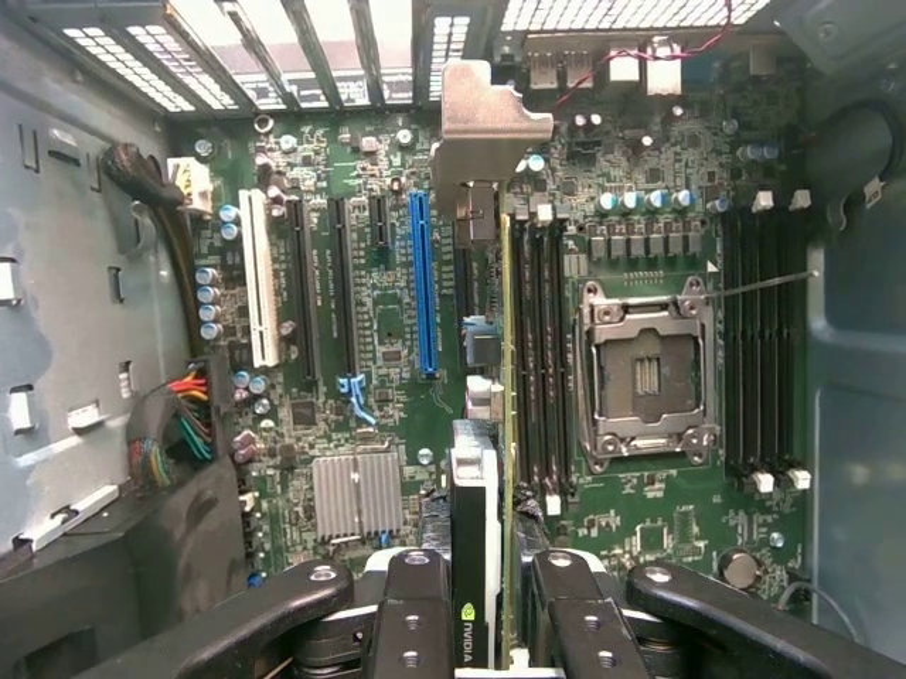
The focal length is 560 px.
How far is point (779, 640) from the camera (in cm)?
8.0
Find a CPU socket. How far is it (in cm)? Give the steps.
Pixel: (643, 364)
Endpoints: (641, 299), (648, 455)
Size in pixels = sqrt((648 - 641)^2 + (455 - 299)^2) = 156 px
True size ≈ 8.4 cm
Depth = focal length * true size / size in pixels = 560 * 8.4 / 156 = 30.2 cm
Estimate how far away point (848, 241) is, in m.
0.275
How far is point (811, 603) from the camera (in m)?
0.310
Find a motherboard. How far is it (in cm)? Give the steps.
Pixel: (337, 289)
Endpoints: (232, 380), (795, 331)
Size in pixels = sqrt((795 - 232)^2 + (380 - 331)^2) = 565 px
True size ≈ 30.0 cm
Depth = focal length * true size / size in pixels = 560 * 30.0 / 565 = 29.7 cm
